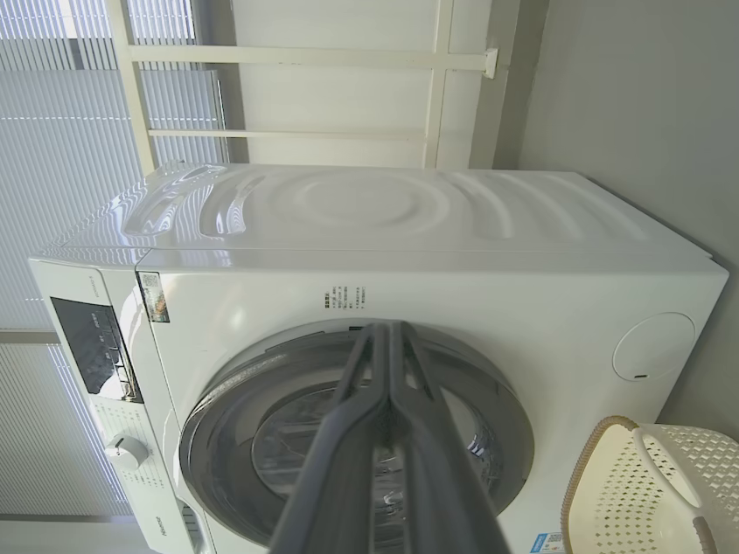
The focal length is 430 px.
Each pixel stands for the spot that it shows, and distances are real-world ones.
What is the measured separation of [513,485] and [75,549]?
7.603ft

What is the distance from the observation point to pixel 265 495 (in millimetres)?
602

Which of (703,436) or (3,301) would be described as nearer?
(703,436)

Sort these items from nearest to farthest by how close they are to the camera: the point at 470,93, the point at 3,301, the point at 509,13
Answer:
the point at 509,13 → the point at 470,93 → the point at 3,301

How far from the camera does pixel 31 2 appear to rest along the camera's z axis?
1047mm

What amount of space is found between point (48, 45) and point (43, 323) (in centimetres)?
94.4

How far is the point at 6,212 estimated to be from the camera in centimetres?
130.8

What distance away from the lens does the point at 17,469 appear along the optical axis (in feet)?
6.18

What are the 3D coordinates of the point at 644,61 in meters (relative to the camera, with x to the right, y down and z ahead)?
(0.416, -0.326, 0.616)

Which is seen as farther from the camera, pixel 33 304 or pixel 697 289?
pixel 33 304

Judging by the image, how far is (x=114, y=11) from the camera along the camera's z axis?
0.93 m

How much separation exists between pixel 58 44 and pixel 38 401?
4.451 ft

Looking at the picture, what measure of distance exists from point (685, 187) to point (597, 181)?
0.20 m

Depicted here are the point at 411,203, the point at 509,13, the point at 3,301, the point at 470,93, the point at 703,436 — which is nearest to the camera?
the point at 703,436

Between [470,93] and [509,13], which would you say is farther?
[470,93]

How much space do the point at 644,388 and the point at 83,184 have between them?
1480 mm

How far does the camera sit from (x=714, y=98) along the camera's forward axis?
0.50 m

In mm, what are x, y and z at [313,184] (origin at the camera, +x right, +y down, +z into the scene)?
(-86, -143, 657)

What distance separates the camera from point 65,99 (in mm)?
1157

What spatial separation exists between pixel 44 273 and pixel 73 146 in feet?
3.21

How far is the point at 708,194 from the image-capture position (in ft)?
1.68

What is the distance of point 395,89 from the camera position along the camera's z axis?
1.09 meters

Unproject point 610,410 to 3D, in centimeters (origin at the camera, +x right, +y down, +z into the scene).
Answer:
(32.2, 17.8, 56.2)
